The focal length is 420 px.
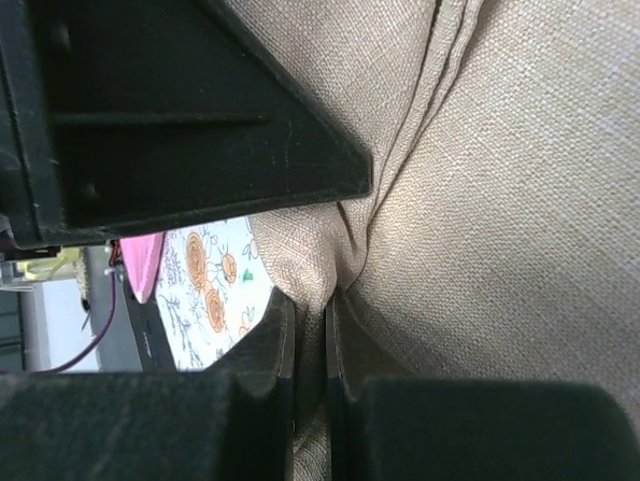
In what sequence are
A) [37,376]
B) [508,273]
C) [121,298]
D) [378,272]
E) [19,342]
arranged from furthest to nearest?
[19,342], [121,298], [378,272], [508,273], [37,376]

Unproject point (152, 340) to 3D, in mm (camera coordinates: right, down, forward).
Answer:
(-164, 98, 411)

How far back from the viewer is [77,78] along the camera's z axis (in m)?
0.086

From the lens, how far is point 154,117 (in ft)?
0.297

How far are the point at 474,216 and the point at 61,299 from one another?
228.9 cm

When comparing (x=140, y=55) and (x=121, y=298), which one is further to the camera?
(x=121, y=298)

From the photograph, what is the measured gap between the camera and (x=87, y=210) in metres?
0.090

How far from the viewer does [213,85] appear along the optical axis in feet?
0.323

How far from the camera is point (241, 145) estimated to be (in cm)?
10.5

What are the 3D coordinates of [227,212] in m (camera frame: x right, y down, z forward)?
(-0.023, -0.007, 0.104)

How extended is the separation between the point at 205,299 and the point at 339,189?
7.16 inches

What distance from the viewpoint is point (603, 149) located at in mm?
81

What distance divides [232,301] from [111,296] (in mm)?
435

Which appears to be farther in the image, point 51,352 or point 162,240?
point 51,352

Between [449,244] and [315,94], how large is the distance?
0.055 metres

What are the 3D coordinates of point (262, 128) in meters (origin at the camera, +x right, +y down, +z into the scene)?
(-0.014, -0.028, 0.106)

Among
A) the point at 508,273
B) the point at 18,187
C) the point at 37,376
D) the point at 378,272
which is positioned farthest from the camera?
the point at 378,272

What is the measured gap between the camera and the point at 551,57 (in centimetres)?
8.7

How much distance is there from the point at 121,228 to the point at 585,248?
9.6 cm

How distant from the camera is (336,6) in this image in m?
0.108

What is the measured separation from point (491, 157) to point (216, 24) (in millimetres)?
70

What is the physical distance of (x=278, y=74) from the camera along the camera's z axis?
10.4 centimetres
